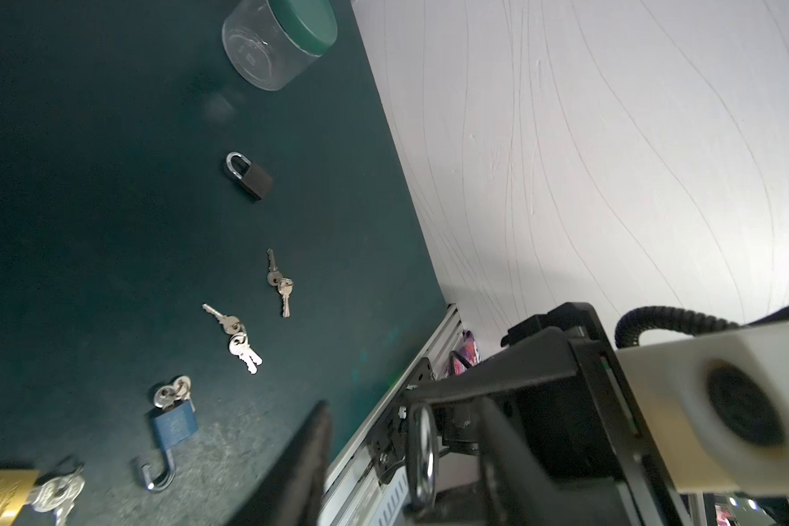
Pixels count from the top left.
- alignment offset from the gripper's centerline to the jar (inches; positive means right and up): (-4.8, 5.4)
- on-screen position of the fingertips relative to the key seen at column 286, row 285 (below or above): below
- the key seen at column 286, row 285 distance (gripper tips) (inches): 11.2
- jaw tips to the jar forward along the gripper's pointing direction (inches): 12.3
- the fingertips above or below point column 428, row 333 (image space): below
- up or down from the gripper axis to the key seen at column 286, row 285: down
